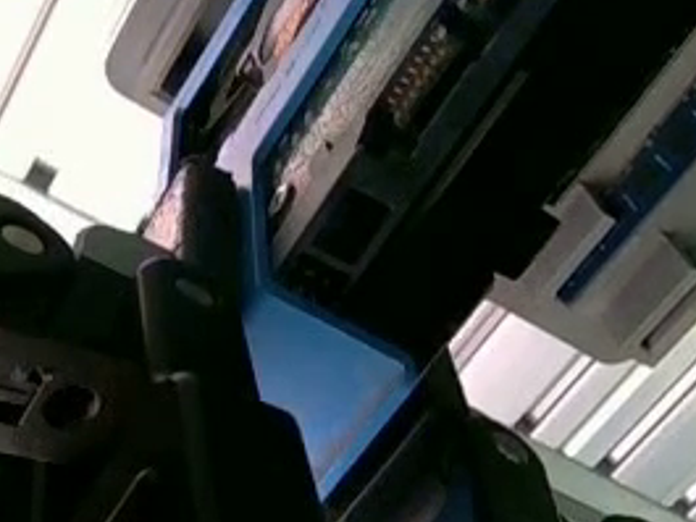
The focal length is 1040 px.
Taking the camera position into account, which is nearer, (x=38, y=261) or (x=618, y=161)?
(x=38, y=261)

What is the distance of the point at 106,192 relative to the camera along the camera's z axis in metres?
0.336

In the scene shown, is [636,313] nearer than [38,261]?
No

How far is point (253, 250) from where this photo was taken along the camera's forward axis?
0.143 meters

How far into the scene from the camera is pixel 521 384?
0.384 meters

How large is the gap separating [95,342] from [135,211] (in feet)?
0.752

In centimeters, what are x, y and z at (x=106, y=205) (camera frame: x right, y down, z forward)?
(-7.9, -1.8, 33.8)

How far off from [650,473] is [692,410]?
31 mm

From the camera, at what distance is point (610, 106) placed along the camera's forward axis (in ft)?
0.441

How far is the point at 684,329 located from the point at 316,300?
23.1 cm

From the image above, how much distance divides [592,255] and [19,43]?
0.185m

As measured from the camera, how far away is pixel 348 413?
0.146 m

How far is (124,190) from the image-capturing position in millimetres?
336

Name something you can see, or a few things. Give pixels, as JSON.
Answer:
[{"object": "disk", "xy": [432, 22]}]

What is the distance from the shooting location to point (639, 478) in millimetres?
410

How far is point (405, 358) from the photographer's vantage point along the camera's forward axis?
5.71 inches

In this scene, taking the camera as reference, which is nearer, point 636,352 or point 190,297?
point 190,297

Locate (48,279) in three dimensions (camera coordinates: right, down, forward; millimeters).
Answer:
(-32, 2, 109)
